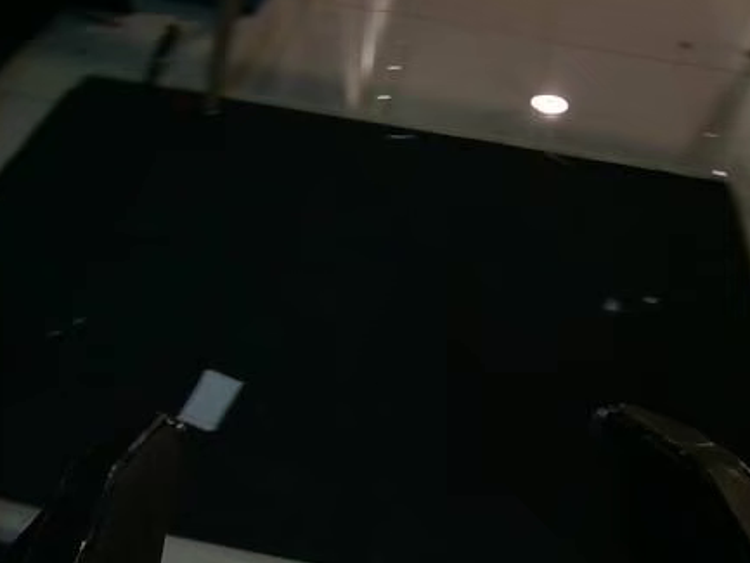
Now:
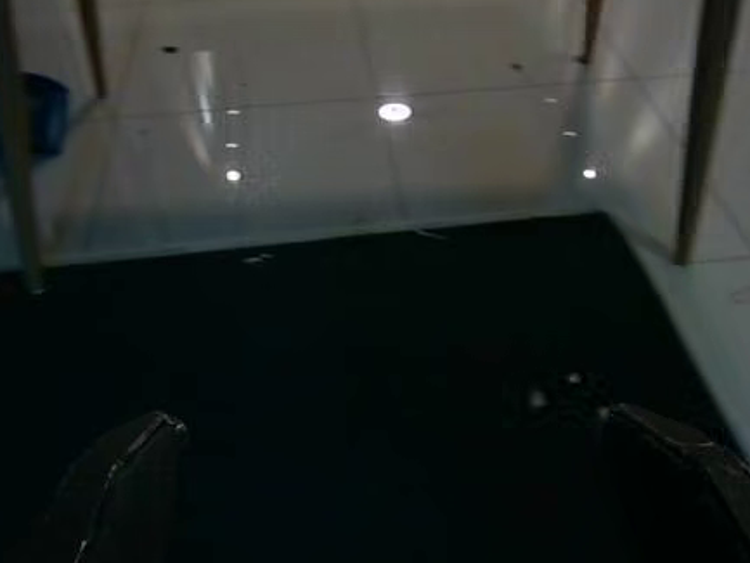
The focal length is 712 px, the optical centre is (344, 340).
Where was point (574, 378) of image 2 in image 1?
[650, 300]
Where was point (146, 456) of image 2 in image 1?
on the gripper
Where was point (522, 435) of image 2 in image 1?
[589, 329]
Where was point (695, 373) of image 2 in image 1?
out of view
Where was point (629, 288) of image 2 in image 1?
[726, 247]
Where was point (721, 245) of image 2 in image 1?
out of view
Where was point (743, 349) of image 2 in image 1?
out of view
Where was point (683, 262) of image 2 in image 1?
out of view
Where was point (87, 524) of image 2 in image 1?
on the gripper
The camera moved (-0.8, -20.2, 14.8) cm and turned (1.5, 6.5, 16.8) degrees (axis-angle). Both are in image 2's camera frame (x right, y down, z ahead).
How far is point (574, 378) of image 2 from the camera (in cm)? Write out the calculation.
In image 1: (650, 300)
Lens distortion: small
Without the rotation = (650, 300) rotated by (-1.5, -6.5, -16.8) degrees = (538, 248)
Shift in y = 248 - 378 = -130 px
Pixels from centre = 248 - 340 = -92 px
Depth = (focal length * move down - pixels from centre * move ahead) / shift = (712 * (-20.2) - (-92) * 14.8) / (-130) = (-14382.4 - (-1361.6)) / (-130) = -13020.8 / (-130) = 100.2 cm
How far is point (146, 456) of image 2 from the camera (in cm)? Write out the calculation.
In image 1: it moves with the camera, so can't triangulate
Depth by eye ~ 9.3 cm
